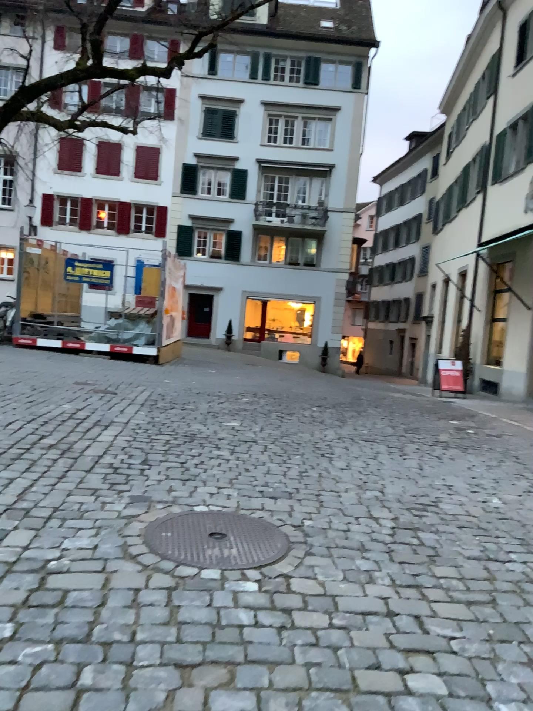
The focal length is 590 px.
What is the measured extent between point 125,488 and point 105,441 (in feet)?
3.88

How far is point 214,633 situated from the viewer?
2219 mm

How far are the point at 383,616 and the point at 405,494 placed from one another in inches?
73.1

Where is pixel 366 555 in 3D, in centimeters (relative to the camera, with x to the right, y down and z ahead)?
(53, 108, 307)

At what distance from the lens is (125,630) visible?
2193mm

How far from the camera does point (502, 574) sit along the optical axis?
301 cm

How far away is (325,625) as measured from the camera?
2348mm

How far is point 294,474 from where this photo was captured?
452 cm

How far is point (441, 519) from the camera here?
12.4 feet

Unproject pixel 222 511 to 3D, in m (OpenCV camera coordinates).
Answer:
(-0.26, 0.98, 3.53)

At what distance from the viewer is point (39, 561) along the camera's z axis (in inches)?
107

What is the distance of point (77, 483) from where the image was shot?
3.82 m

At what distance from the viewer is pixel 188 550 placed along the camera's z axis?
9.55 feet

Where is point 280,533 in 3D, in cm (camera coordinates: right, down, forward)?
(8, 102, 324)

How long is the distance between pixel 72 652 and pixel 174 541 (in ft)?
3.21
